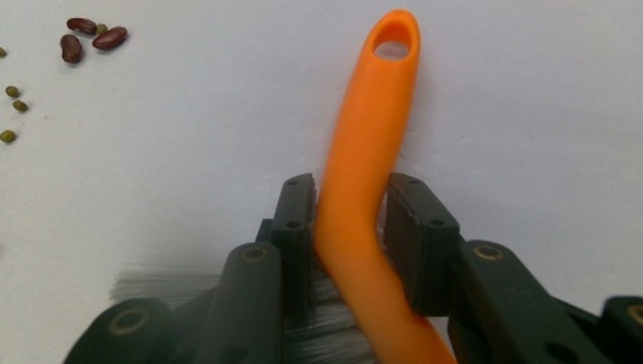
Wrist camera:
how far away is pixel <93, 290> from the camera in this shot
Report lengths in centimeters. 10.4cm.
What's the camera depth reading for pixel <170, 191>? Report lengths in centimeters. 11.9cm.
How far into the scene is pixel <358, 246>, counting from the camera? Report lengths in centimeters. 8.4cm.
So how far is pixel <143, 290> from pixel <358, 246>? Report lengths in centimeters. 6.6cm.
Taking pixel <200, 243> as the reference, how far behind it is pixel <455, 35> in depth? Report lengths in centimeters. 4.3cm.
